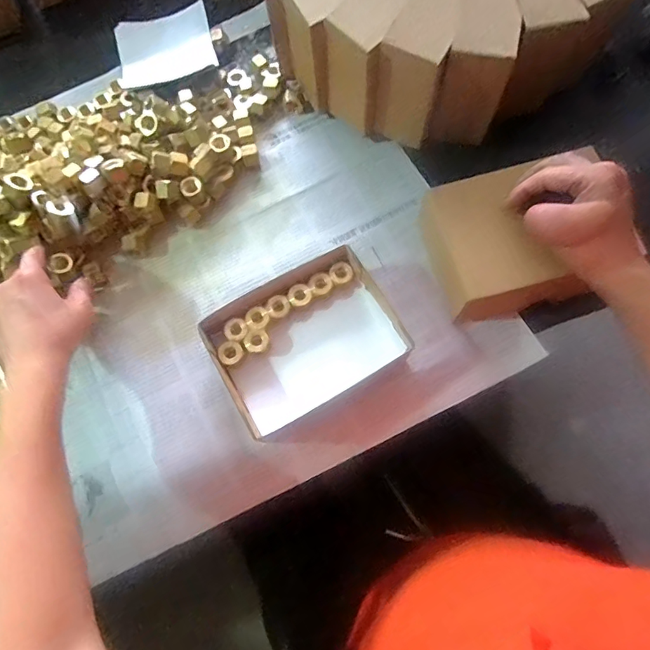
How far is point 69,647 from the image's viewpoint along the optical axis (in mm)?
261

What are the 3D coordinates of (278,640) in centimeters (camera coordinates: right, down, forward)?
(-5.2, 35.5, 51.2)

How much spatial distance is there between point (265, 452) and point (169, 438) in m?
0.091

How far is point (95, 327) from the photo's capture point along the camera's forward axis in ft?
1.528

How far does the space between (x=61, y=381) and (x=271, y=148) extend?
13.02 inches

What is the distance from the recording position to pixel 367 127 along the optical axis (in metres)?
0.494

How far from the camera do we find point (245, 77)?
0.543m

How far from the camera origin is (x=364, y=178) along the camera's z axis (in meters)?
0.514

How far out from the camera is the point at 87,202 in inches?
17.94

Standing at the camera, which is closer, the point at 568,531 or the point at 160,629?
the point at 568,531

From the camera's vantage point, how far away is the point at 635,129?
0.578 m

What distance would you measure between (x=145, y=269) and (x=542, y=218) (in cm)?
37.4

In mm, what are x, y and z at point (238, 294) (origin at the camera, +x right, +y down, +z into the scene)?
(-88, -31, 472)

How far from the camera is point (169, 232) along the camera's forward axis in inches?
19.32

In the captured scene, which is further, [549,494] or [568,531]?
[549,494]

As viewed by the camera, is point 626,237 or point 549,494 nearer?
point 626,237

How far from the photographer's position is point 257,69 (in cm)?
55.3

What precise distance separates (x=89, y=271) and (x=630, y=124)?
643 millimetres

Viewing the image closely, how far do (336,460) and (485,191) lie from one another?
0.284 m

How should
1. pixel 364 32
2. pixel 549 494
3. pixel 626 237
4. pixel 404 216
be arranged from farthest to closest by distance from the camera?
1. pixel 549 494
2. pixel 404 216
3. pixel 364 32
4. pixel 626 237

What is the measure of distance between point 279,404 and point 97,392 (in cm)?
18.0

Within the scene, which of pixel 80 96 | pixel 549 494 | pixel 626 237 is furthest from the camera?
pixel 549 494

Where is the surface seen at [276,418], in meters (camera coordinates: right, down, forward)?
(-0.044, 0.084, 0.413)
